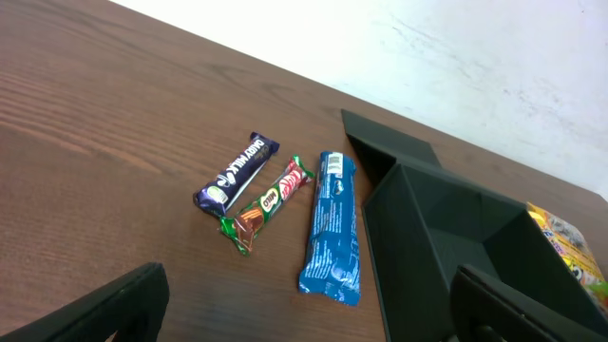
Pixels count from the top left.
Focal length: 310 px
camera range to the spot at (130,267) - 226 mm.
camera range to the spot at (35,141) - 268 mm.
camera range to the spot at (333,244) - 272 mm.
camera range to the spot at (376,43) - 592 mm.
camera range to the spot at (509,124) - 736 mm.
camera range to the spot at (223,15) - 543 mm.
